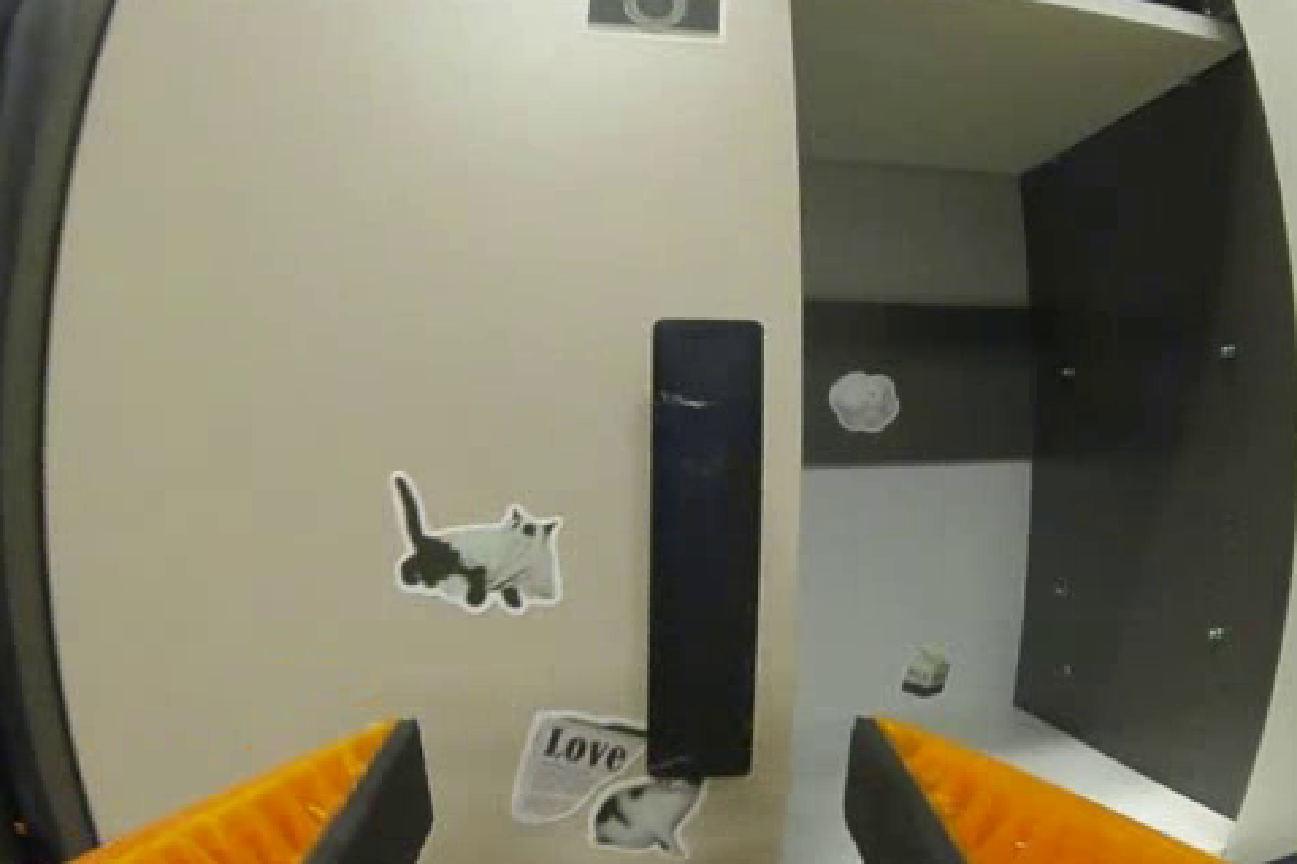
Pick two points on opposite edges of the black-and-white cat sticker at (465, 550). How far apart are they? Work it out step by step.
Physical span ≈ 5.0 cm
Opposite edges: (401, 534), (561, 575)
Span in pixels = √((561 - 401)² + (575 - 534)²) = 165 px
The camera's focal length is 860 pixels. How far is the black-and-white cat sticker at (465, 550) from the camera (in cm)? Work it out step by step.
Distance = focal length · physical span / span in pixels = 860 · 5.0 / 165 = 26.1 cm
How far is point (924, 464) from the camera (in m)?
0.57
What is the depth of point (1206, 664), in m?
0.34
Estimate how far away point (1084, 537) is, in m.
0.49
